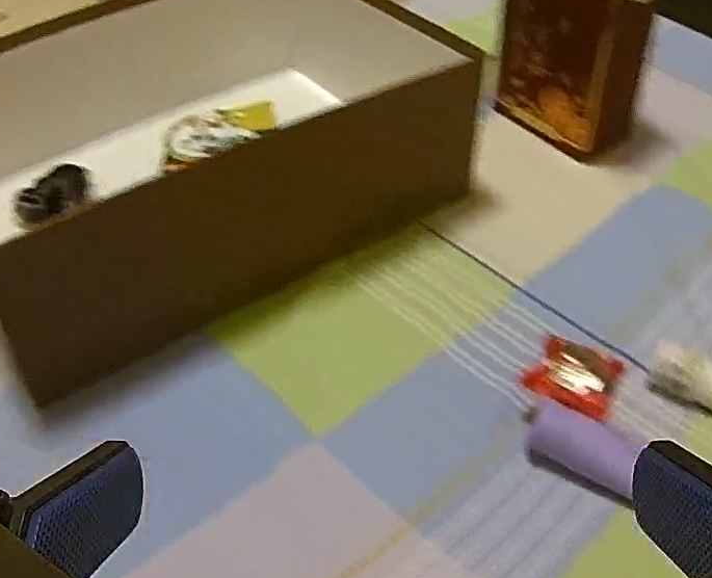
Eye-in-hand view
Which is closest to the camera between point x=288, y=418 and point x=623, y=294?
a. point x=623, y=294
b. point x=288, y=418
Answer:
b
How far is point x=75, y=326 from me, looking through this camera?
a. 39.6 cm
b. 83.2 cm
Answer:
a
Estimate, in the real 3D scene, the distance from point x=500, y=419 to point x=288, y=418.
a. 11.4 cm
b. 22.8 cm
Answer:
a
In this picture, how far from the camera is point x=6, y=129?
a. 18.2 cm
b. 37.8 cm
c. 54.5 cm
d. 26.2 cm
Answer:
c
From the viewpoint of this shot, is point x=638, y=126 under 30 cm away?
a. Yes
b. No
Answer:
b
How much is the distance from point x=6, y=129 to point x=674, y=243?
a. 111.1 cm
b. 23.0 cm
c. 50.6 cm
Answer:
c
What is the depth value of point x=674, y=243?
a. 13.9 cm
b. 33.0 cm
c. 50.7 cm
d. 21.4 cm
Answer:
c
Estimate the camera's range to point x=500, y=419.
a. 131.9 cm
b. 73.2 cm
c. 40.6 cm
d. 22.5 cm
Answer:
c
